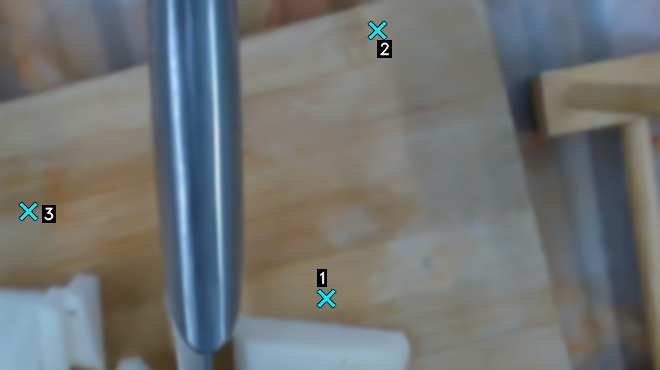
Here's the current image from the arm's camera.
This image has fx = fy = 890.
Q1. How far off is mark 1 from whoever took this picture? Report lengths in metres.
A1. 0.304 m.

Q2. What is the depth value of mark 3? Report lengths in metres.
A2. 0.292 m.

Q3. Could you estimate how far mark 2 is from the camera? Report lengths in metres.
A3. 0.298 m.

